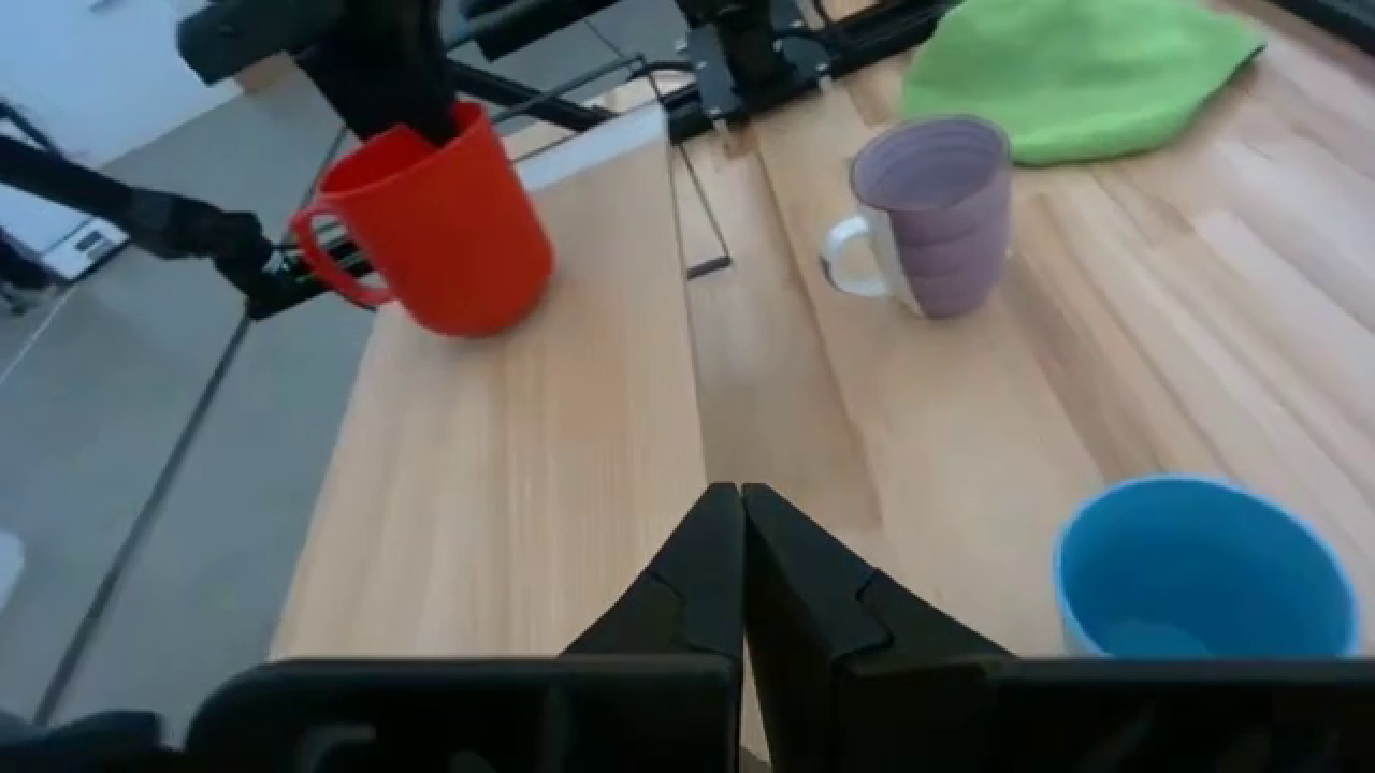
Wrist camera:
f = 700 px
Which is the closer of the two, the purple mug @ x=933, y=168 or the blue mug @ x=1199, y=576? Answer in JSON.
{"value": "blue mug"}
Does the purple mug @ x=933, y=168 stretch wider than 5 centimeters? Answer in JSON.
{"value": true}
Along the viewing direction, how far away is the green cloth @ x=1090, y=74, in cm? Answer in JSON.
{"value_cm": 52.5}
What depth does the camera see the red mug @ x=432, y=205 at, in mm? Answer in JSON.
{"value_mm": 305}
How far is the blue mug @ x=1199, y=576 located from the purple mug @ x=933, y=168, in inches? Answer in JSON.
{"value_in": 10.7}
